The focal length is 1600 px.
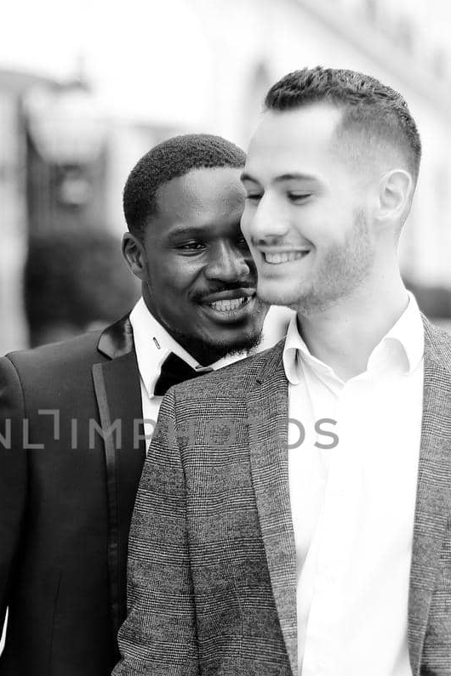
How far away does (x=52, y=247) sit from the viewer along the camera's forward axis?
13.0m

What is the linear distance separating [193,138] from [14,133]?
1222 centimetres

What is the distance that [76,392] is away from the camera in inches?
91.2

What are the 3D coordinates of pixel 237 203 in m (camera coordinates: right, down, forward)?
(0.02, -0.19, 2.27)

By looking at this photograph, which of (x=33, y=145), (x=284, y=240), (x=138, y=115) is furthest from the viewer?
(x=33, y=145)

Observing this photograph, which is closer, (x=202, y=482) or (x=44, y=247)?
(x=202, y=482)

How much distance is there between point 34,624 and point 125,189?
0.67 m

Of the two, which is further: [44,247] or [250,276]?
[44,247]

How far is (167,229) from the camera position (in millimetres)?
2277

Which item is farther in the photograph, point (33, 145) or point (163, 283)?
point (33, 145)

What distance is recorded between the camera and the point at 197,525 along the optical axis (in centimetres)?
205

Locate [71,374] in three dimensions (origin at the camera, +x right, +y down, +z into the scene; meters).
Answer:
(-0.22, 0.05, 2.33)

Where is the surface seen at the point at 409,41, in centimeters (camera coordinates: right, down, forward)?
(341, -550, 3039)

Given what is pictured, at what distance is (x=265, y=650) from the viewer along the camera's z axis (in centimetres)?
199

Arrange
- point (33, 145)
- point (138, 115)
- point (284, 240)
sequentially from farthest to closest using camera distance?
1. point (33, 145)
2. point (138, 115)
3. point (284, 240)

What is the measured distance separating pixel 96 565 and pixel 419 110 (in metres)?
29.8

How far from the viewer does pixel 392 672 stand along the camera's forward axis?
1.98m

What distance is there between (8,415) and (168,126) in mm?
12023

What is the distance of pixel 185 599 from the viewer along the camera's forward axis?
2061 mm

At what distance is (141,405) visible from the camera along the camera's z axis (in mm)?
2327

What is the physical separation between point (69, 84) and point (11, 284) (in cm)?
204

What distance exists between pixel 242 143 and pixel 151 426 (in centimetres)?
1778

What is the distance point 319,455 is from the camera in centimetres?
205
